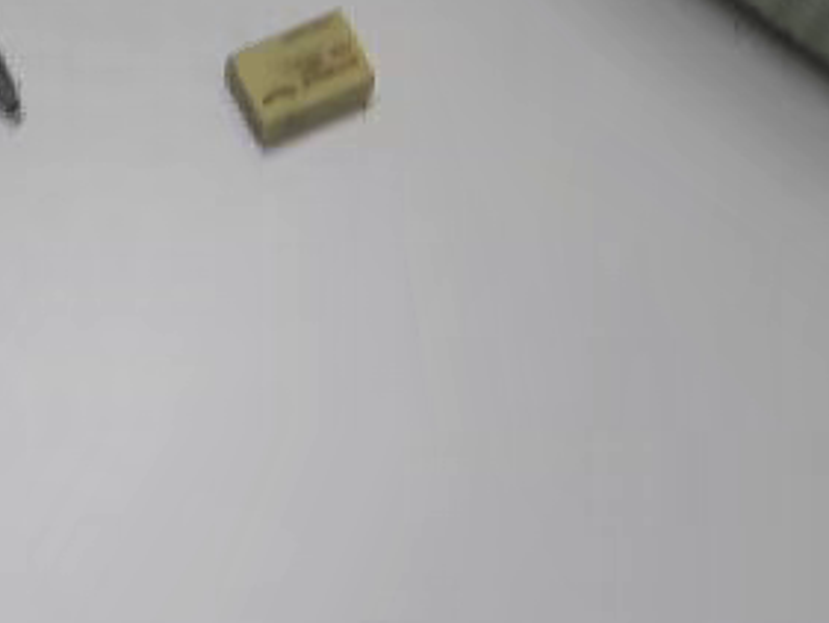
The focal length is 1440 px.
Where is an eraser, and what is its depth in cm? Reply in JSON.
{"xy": [302, 72], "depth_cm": 35.2}
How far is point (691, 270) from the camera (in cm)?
35.8
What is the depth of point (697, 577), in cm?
34.0
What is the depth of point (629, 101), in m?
0.368
